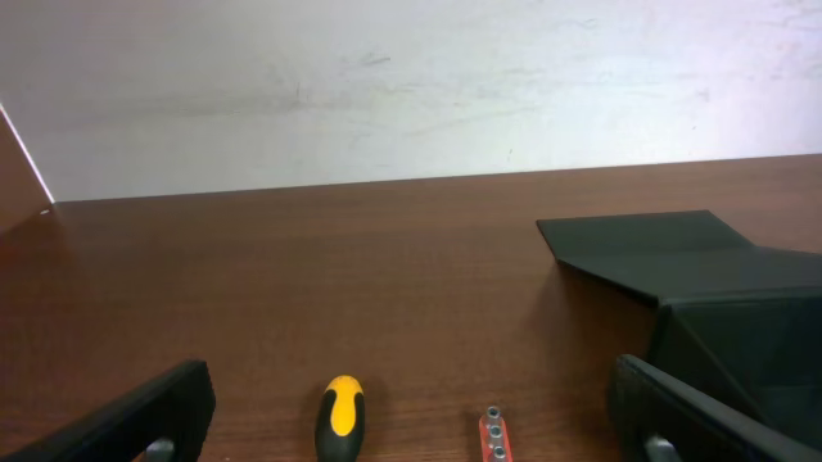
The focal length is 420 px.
Looking at this photo, what's the depth of the screwdriver at pixel column 341, row 419? Tell me briefly.
24.6 centimeters.
How far to the left or right of where the gripper is pointing is the screwdriver at pixel column 341, row 419? Tell me briefly.
4.1 centimeters left, more or less.
